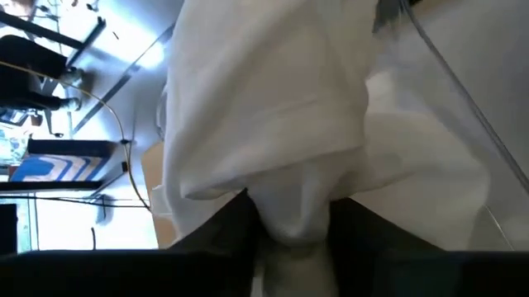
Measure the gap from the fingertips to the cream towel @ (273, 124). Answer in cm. 4.0
